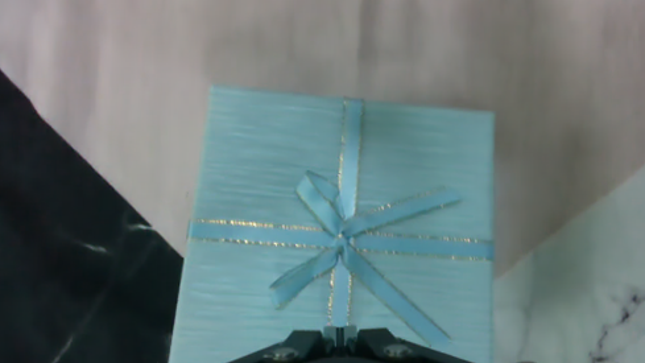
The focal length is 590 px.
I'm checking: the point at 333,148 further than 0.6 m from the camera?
no
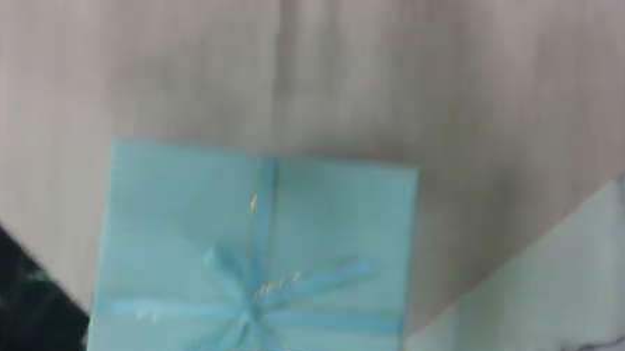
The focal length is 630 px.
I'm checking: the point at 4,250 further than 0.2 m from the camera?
yes
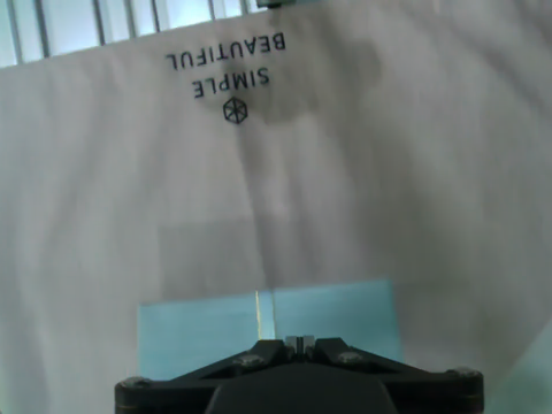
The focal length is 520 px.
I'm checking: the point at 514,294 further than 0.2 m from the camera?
yes
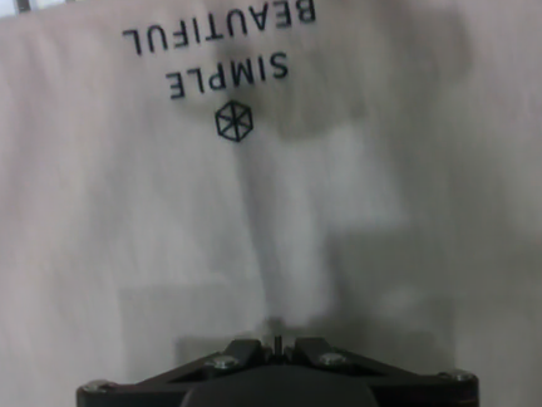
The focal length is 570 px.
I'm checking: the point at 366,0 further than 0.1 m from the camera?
yes
